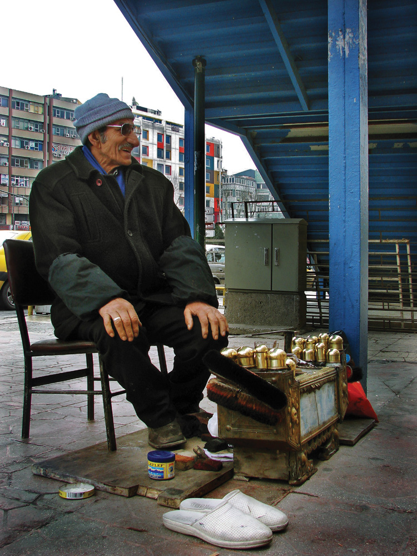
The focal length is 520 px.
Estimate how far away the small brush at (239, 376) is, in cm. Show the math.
Edges: (204, 355), (286, 405)
Actual size parallel to the image plane ≈ 39.0 cm
Size in the image = √((286 - 204)² + (405 - 355)²) = 96 px
Depth = focal length × actual size / size in the image = 520 × 39.0 / 96 = 211.2 cm
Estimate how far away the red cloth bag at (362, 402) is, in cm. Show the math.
Edges: (359, 381), (359, 416)
Actual size parallel to the image plane ≈ 23.1 cm
Size in the image = 416 - 381 = 35 px
Depth = focal length × actual size / size in the image = 520 × 23.1 / 35 = 343.2 cm
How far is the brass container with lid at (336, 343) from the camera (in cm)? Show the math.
Edges: (336, 334), (336, 349)
Actual size parallel to the image plane ≈ 8.9 cm
Size in the image = 349 - 334 = 15 px
Depth = focal length × actual size / size in the image = 520 × 8.9 / 15 = 308.5 cm
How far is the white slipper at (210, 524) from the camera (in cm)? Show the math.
Edges: (171, 510), (267, 544)
Actual size parallel to the image plane ≈ 36.3 cm
Size in the image = √((267 - 171)² + (544 - 510)²) = 102 px
Depth = focal length × actual size / size in the image = 520 × 36.3 / 102 = 185.1 cm
